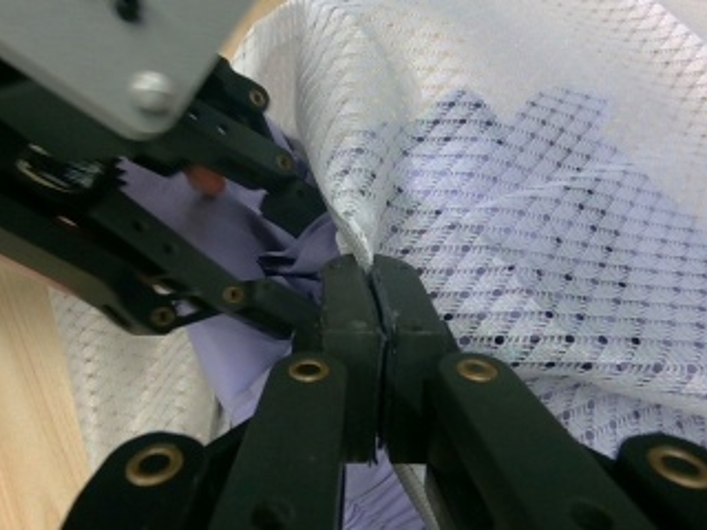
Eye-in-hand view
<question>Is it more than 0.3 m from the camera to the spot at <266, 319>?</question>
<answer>no</answer>
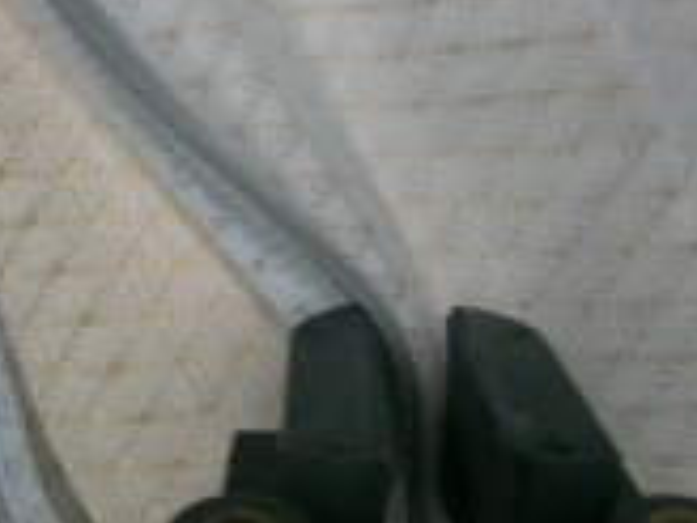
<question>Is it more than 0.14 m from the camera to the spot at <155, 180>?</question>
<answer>no</answer>
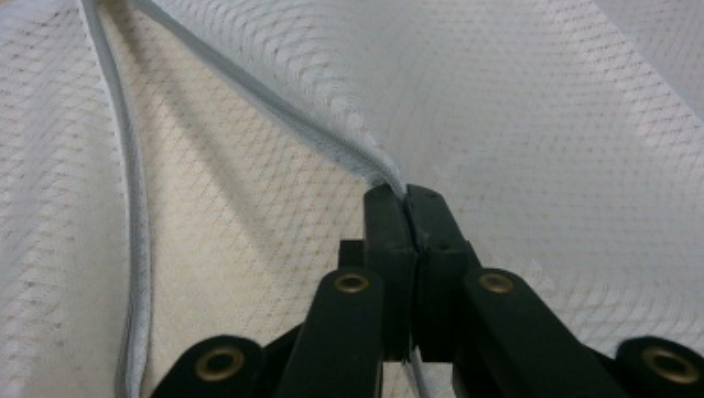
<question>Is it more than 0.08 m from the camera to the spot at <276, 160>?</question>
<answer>yes</answer>
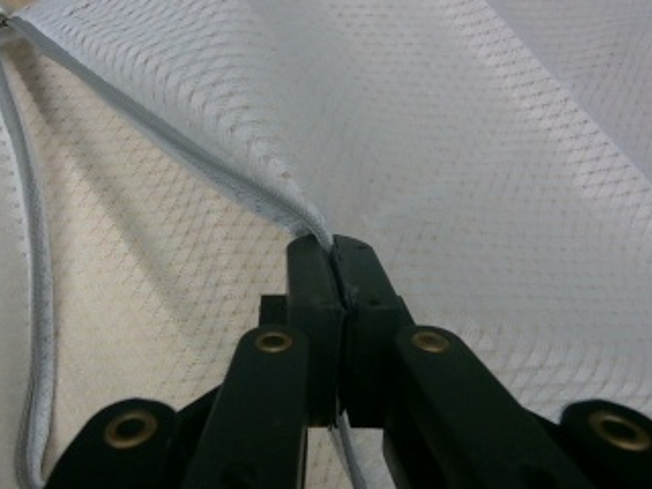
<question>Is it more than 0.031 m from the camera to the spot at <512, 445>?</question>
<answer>yes</answer>
